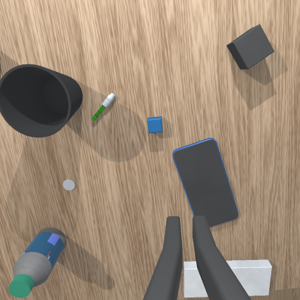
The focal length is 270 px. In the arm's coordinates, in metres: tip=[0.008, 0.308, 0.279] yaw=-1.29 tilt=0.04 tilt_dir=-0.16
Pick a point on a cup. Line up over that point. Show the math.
Cup: at (37, 99)
Spot straight below the gripper: (171, 131)
Offset right in the image ≈ -0.198 m
Offset up in the image ≈ 0.058 m
Image right, in the arm's axes = (cos(yaw), sin(yaw)) = (cos(-1.29), sin(-1.29)) = (0.277, -0.961)
Image up, in the arm's axes = (-sin(yaw), cos(yaw)) = (0.961, 0.277)
Move = offset right · image right + offset up · image up = -0.198 · (0.277, -0.961) + 0.058 · (0.961, 0.277) = (0.001, 0.206) m
Goal = tip + move = (0.008, 0.308) + (0.001, 0.206) = (0.009, 0.514) m
Length of the move = √(0.001² + 0.206²) = 0.206 m
Lined up before moving (within 0.02 m)? 0.206 ≥ 0.02, so no
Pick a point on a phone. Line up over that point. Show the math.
Phone: at (206, 181)
Spot straight below the gripper: (171, 131)
Offset right in the image ≈ 0.056 m
Offset up in the image ≈ -0.086 m
Image right, in the arm's axes = (cos(yaw), sin(yaw)) = (cos(-1.29), sin(-1.29)) = (0.277, -0.961)
Image up, in the arm's axes = (-sin(yaw), cos(yaw)) = (0.961, 0.277)
Move = offset right · image right + offset up · image up = 0.056 · (0.277, -0.961) + (-0.086) · (0.961, 0.277) = (-0.067, -0.078) m
Goal = tip + move = (0.008, 0.308) + (-0.067, -0.078) = (-0.059, 0.230) m
Length of the move = √((-0.067)² + (-0.078)²) = 0.103 m
Lined up before moving (within 0.02 m)? 0.103 ≥ 0.02, so no
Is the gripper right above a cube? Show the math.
Cube: at (154, 124)
Spot straight below the gripper: (171, 131)
Offset right in the image ≈ -0.026 m
Offset up in the image ≈ 0.017 m
Image right, in the arm's axes = (cos(yaw), sin(yaw)) = (cos(-1.29), sin(-1.29)) = (0.277, -0.961)
Image up, in the arm's axes = (-sin(yaw), cos(yaw)) = (0.961, 0.277)
Move = offset right · image right + offset up · image up = -0.026 · (0.277, -0.961) + 0.017 · (0.961, 0.277) = (0.009, 0.030) m
Goal = tip + move = (0.008, 0.308) + (0.009, 0.030) = (0.017, 0.338) m
Length of the move = √(0.009² + 0.030²) = 0.031 m
Lined up (within 0.02 m)? 0.031 ≥ 0.02, so no
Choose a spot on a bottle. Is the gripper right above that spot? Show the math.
Bottle: at (37, 261)
Spot straight below the gripper: (171, 131)
Offset right in the image ≈ -0.208 m
Offset up in the image ≈ -0.175 m
Image right, in the arm's axes = (cos(yaw), sin(yaw)) = (cos(-1.29), sin(-1.29)) = (0.277, -0.961)
Image up, in the arm's axes = (-sin(yaw), cos(yaw)) = (0.961, 0.277)
Move = offset right · image right + offset up · image up = -0.208 · (0.277, -0.961) + (-0.175) · (0.961, 0.277) = (-0.226, 0.151) m
Goal = tip + move = (0.008, 0.308) + (-0.226, 0.151) = (-0.218, 0.459) m
Length of the move = √((-0.226)² + 0.151²) = 0.272 m
Lined up (within 0.02 m)? 0.272 ≥ 0.02, so no
